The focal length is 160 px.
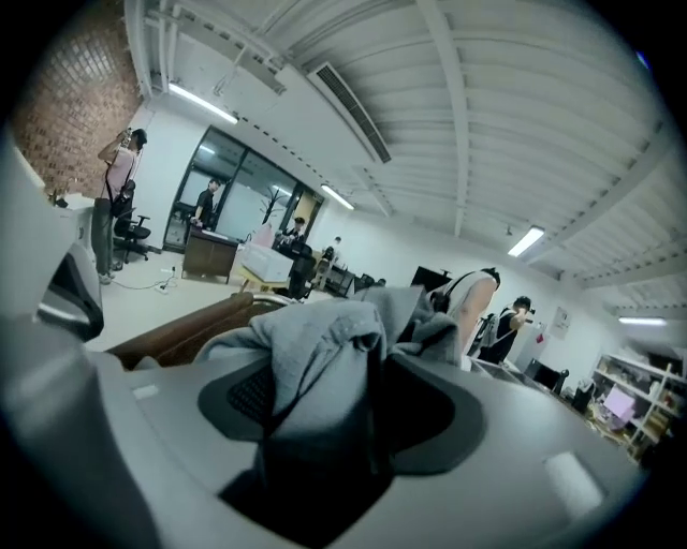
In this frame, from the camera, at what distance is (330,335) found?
0.078 m

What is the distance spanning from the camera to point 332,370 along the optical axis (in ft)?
0.247

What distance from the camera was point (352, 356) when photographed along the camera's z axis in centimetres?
7.9

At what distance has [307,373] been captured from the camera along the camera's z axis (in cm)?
7.3

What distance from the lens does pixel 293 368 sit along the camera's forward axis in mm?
71
